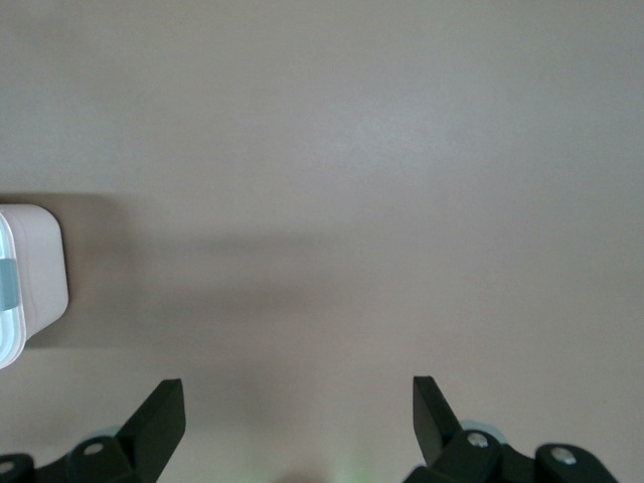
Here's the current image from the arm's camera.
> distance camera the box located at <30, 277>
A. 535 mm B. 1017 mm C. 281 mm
A. 535 mm
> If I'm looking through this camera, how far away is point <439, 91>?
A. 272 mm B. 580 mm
B. 580 mm
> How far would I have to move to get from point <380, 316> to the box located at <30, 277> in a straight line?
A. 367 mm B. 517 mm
B. 517 mm
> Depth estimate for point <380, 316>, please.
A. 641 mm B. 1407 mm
A. 641 mm
